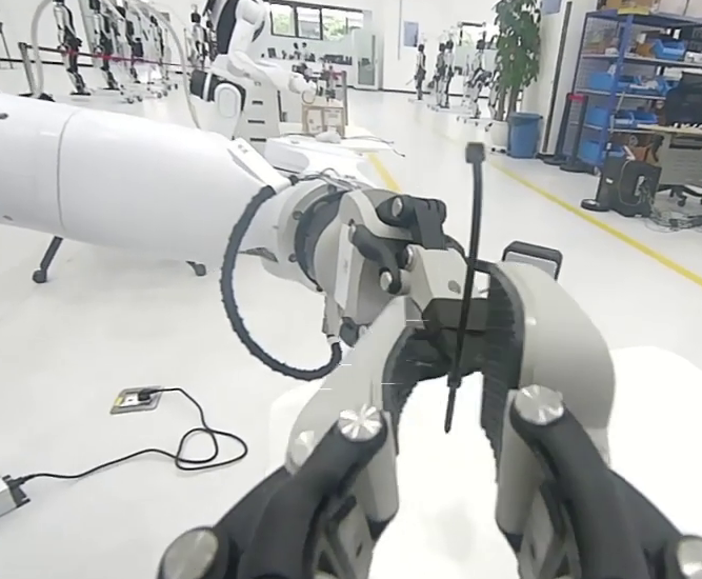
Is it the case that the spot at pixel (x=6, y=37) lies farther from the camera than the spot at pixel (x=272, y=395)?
yes
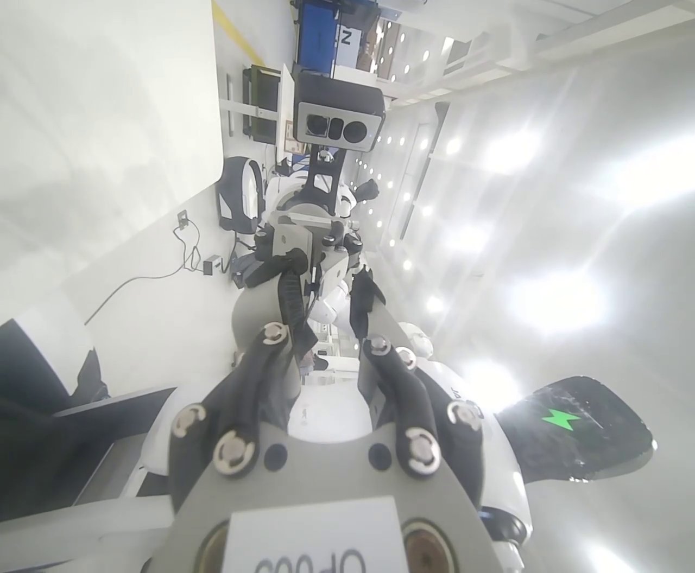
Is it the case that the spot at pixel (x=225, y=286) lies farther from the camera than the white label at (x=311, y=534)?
yes
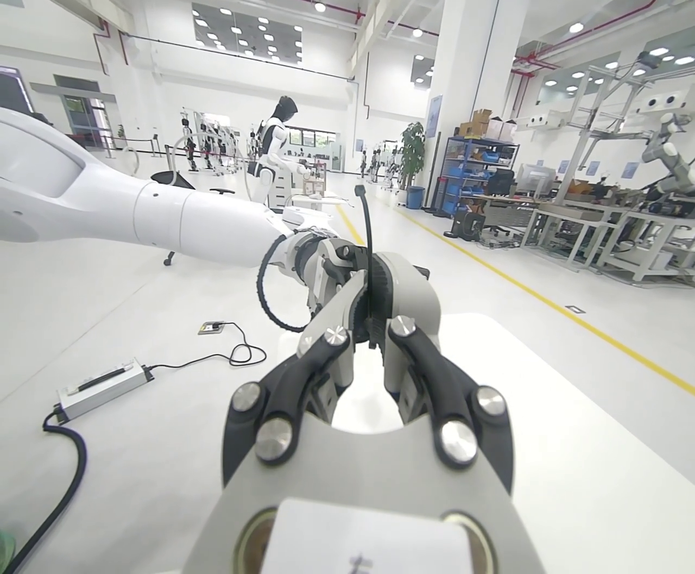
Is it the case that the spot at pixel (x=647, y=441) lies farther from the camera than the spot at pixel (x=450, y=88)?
no
